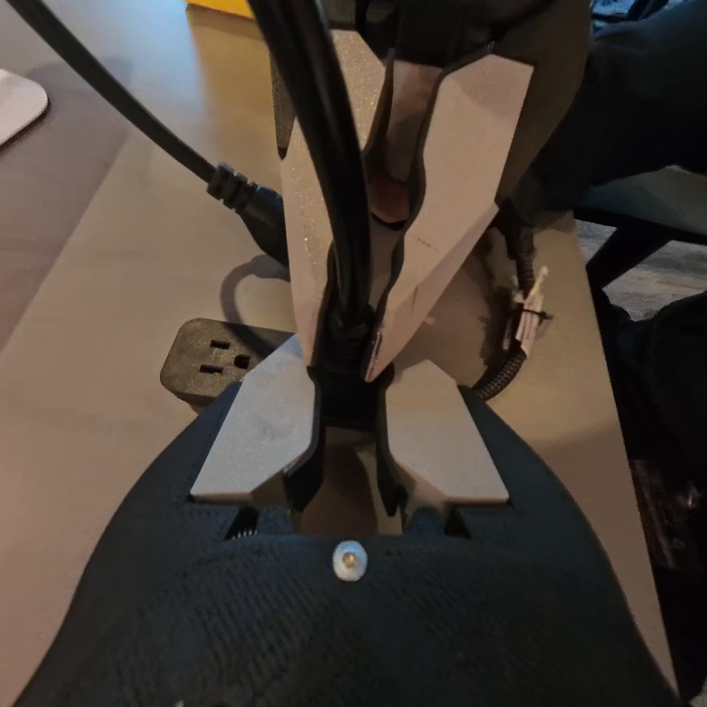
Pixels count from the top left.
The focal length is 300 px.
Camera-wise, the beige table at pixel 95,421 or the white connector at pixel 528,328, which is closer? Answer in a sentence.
In this photo, of the beige table at pixel 95,421 and the white connector at pixel 528,328, the one closer to the camera is the beige table.
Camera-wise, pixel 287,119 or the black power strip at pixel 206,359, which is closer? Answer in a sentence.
In this photo, of pixel 287,119 and the black power strip at pixel 206,359, the one closer to the camera is pixel 287,119.
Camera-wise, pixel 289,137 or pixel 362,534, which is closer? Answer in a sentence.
In this photo, of pixel 289,137 and pixel 362,534, the one closer to the camera is pixel 289,137.
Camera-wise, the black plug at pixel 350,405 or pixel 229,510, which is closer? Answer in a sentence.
In this photo, of the black plug at pixel 350,405 and pixel 229,510, the one closer to the camera is pixel 229,510.
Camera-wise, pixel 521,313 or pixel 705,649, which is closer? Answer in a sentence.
In this photo, of pixel 521,313 and pixel 705,649, the one closer to the camera is pixel 521,313.
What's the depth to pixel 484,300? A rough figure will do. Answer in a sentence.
Pixel 484,300 appears at a camera distance of 19 cm.
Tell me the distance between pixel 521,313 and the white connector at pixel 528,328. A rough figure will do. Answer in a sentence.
The Euclidean distance from pixel 521,313 to the white connector at pixel 528,328 measures 1 cm.
